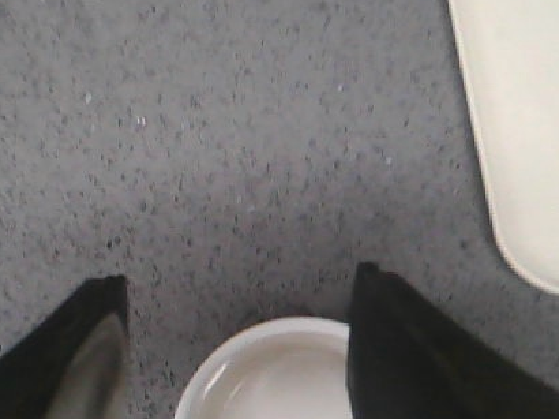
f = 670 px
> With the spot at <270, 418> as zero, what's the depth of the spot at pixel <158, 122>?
around 48 mm
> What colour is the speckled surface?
The speckled surface is grey.
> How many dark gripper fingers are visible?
Two fingers
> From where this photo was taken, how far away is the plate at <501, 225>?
around 341 mm
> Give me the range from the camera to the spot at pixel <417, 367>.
around 94 mm
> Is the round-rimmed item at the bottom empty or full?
The visible part of it looks empty.
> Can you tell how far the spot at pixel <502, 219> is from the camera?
around 348 mm
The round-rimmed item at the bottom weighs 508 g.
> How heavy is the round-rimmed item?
508 g
